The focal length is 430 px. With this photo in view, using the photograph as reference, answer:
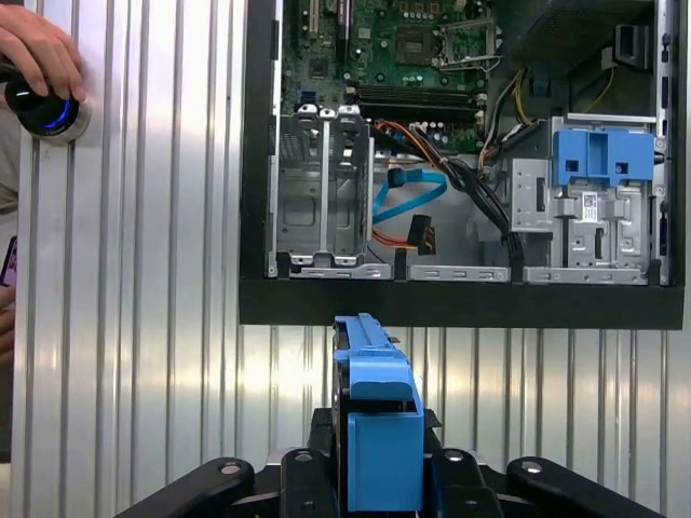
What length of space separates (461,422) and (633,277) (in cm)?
25.5

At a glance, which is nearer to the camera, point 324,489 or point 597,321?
point 324,489

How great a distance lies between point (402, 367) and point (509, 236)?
28.7 centimetres

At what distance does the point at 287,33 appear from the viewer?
0.487 m

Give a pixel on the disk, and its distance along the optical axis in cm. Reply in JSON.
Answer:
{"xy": [376, 404], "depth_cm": 12.1}

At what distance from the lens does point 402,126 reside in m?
0.450

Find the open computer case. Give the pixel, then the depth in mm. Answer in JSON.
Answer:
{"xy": [464, 302], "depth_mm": 338}

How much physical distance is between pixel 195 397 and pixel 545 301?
38.5 cm

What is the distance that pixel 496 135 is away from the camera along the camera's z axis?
495 millimetres

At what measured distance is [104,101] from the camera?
49.6cm

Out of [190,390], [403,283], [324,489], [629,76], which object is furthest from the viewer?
[190,390]

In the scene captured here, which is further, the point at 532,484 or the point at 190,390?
the point at 190,390

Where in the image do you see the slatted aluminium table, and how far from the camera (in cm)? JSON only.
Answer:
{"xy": [163, 324], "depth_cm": 49.3}

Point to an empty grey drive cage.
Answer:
(319, 182)

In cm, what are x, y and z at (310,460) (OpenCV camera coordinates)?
(-0.9, 5.1, 11.1)

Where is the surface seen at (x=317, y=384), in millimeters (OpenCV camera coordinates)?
(-29, 141, 501)

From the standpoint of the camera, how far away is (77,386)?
0.484 m

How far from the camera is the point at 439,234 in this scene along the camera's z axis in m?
0.512

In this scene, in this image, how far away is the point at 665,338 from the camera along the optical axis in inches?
20.55

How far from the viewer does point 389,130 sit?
18.45 inches

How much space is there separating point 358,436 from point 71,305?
0.487 metres
